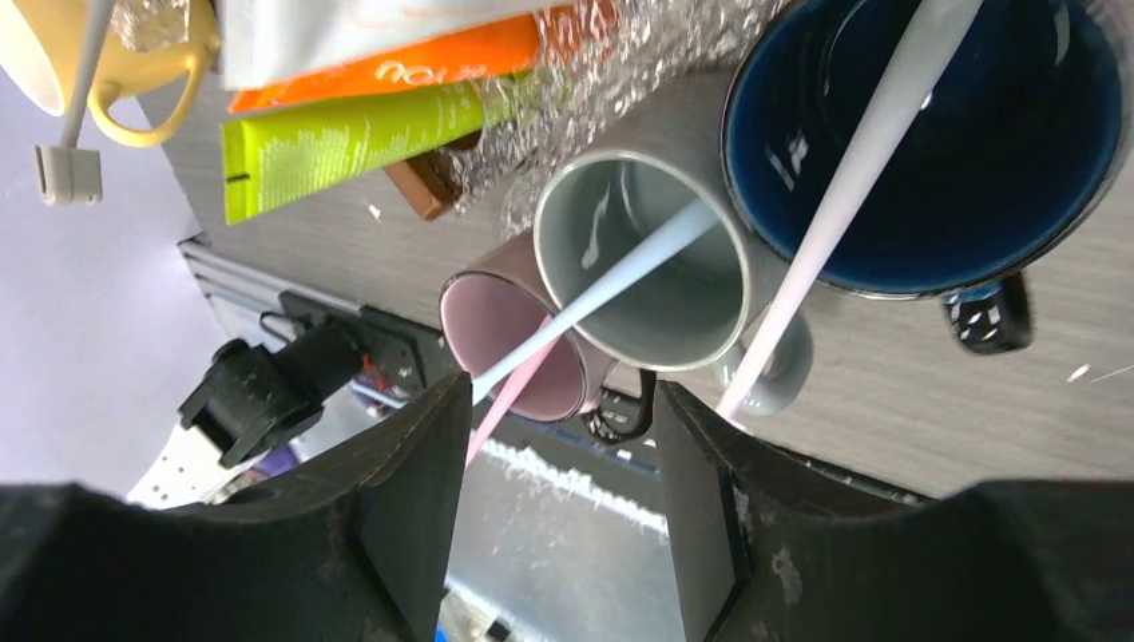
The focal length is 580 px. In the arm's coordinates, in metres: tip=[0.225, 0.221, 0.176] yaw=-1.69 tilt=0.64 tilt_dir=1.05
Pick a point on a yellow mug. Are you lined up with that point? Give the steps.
Yellow mug: pixel (40, 32)
Going straight down, the gripper lands at: (772, 180)
Gap right in the image ≈ -0.346 m
Gap up in the image ≈ 0.042 m
Image right, in the arm's axes = (cos(yaw), sin(yaw)) = (cos(-1.69), sin(-1.69)) = (-0.119, -0.993)
Image up, in the arm's axes = (-sin(yaw), cos(yaw)) = (0.993, -0.119)
Move = gap right × image right + gap up × image up = -0.346 × (-0.119, -0.993) + 0.042 × (0.993, -0.119) = (0.083, 0.339) m
New position = tip + move = (0.225, 0.221) + (0.083, 0.339) = (0.308, 0.560) m
Length of the move = √(0.083² + 0.339²) = 0.349 m
Lined up (within 0.02 m)? 0.349 ≥ 0.02, so no
